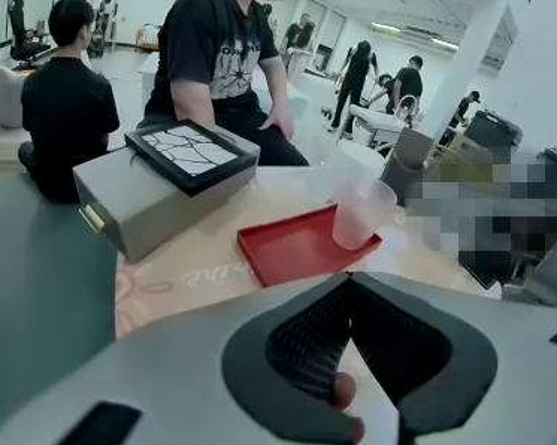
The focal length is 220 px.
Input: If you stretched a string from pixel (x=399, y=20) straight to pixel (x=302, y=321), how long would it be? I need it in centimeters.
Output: roughly 565.1 cm
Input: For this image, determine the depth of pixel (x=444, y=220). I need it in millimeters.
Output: roughly 126 mm
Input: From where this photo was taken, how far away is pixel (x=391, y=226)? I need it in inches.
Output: roughly 15.5 in
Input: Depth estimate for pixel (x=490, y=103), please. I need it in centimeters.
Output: roughly 168.6 cm
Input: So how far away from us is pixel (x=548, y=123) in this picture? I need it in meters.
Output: roughly 1.128 m
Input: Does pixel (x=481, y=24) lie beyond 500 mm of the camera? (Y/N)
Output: Y
